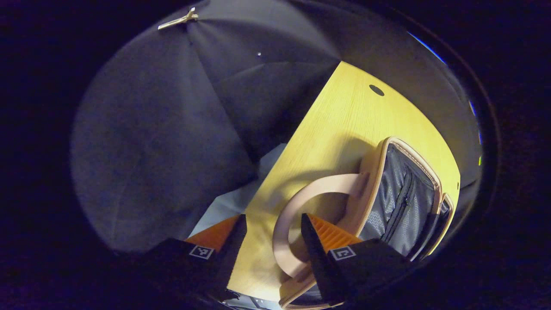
Answer this for the image: the spot at (351, 140) closer to the camera than the spot at (364, 88)?
[A] No
[B] Yes
[B] Yes
Which lies at the greater depth: the spot at (373, 168) or the spot at (295, 176)?
[A] the spot at (373, 168)
[B] the spot at (295, 176)
[B] the spot at (295, 176)
What distance separates the spot at (324, 246) from the camera?
[A] 73mm
[B] 131mm
[A] 73mm
Say which is nearer to the lens: the spot at (372, 119) or the spot at (353, 228).
[A] the spot at (372, 119)
[B] the spot at (353, 228)
[B] the spot at (353, 228)
Using depth, how far is the spot at (353, 228) from the spot at (295, 176)?
[A] 186mm
[B] 108mm
[B] 108mm
Not the pixel distance, the real one: how far is the spot at (373, 168) from the spot at (351, 140)?
[A] 98mm
[B] 59mm
[A] 98mm
